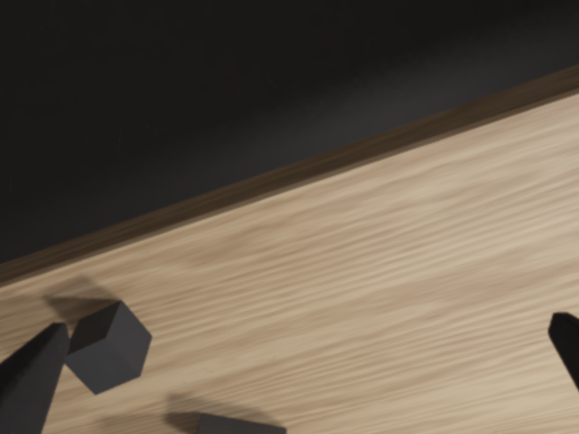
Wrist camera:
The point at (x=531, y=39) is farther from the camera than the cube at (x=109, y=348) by 77.3 cm.
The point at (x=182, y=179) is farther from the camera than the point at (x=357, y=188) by 90.8 cm.
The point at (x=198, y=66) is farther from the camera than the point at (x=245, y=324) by 73.7 cm.
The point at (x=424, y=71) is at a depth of 105.8 cm.
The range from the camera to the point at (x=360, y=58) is 103.9 cm.
